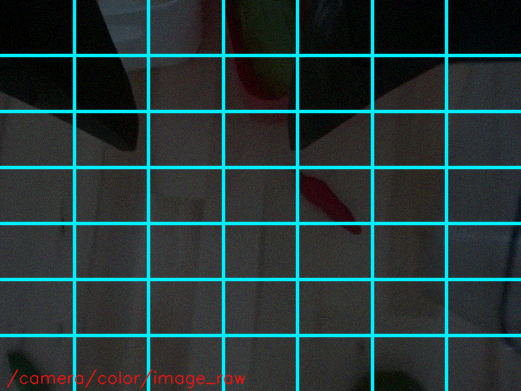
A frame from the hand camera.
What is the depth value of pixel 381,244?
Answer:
Around 26.4 cm.
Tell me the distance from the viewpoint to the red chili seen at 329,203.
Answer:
26.2 cm, roughly.
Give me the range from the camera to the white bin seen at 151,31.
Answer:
The depth is 21.3 cm.
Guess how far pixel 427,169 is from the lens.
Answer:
Maybe 27.1 cm.
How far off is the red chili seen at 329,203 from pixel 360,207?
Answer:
Best guess: 2.4 cm.
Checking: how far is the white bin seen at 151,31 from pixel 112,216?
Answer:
Approximately 13.1 cm.
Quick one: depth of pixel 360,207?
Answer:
Approximately 26.6 cm.
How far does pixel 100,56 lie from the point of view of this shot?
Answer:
Close to 8.1 cm.
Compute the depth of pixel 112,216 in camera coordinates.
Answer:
Its depth is about 25.5 cm.
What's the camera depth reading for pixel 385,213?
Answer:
Approximately 26.7 cm.
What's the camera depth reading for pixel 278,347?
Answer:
About 25.4 cm.
